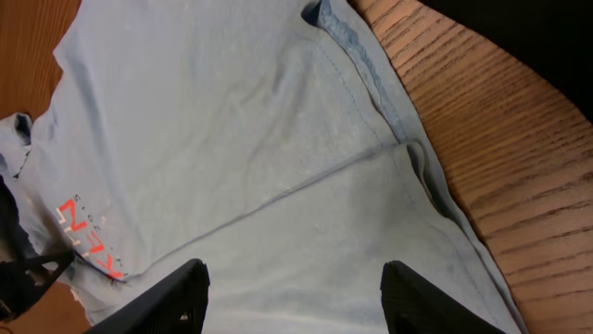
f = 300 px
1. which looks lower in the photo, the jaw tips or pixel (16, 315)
pixel (16, 315)
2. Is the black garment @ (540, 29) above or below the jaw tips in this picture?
above
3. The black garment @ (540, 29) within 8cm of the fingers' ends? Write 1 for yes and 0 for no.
0
